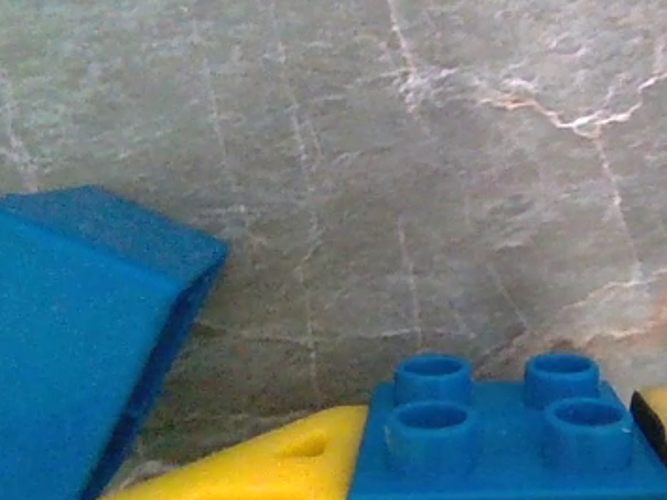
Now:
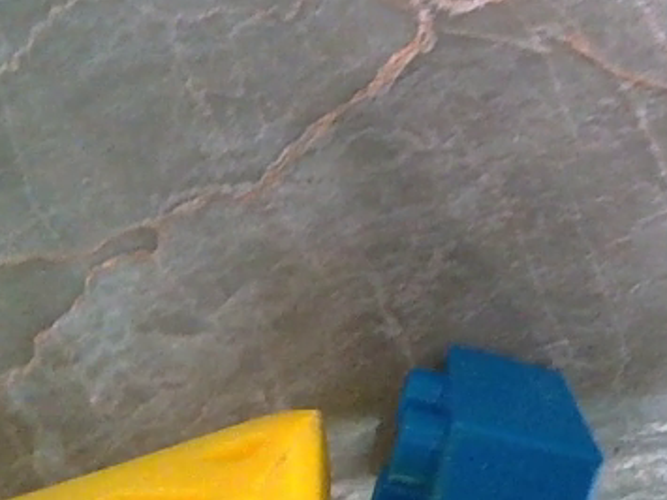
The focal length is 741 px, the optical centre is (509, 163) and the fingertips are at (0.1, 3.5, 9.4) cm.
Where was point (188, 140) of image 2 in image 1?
out of view
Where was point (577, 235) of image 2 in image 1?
[278, 82]
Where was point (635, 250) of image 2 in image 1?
[348, 114]
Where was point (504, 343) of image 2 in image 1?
[163, 197]
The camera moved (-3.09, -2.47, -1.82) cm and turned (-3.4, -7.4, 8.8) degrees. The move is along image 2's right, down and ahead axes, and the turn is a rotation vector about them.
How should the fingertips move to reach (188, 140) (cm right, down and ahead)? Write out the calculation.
Match in image 1: out of view, so can't triangulate
Estimated depth ≈ 11.3 cm
Right of the camera = (x - centre x) * depth / focal length = (188 - 509) * 11.3 / 741 = -4.9 cm
Down from the camera = (y - centre y) * depth / focal length = (140 - 163) * 11.3 / 741 = -0.4 cm
From the fingertips = (right, down, depth) - fingertips = (-4.9, -0.4, 11.3) - (0.1, 3.5, 9.4) = (-5.0, -3.9, 1.9) cm
Would the fingertips close on that exact spot? no
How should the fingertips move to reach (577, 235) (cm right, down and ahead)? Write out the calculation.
Match in image 1: (278, 82)
Lens distortion: small
With the camera's turn undone = (278, 82) rotated by (3.4, 7.4, -8.8) degrees = (365, 69)
Shift in x = 365 - 577 = -212 px
Pixels from centre = 365 - 509 = -144 px
Depth = (focal length * move right - pixels from centre * move ahead) / shift = (741 * (-3.09) - (-144) * (-1.82)) / (-212) = (-2289.69 - 262.08) / (-212) = -2551.77 / (-212) = 12.0 cm
Right of the camera = (x - centre x) * depth / focal length = (577 - 509) * 12.0 / 741 = 1.1 cm
Down from the camera = (y - centre y) * depth / focal length = (235 - 163) * 12.0 / 741 = 1.2 cm
From the fingertips = (right, down, depth) - fingertips = (1.1, 1.2, 12.0) - (0.1, 3.5, 9.4) = (1.0, -2.3, 2.6) cm
Would the fingertips close on that exact spot? no
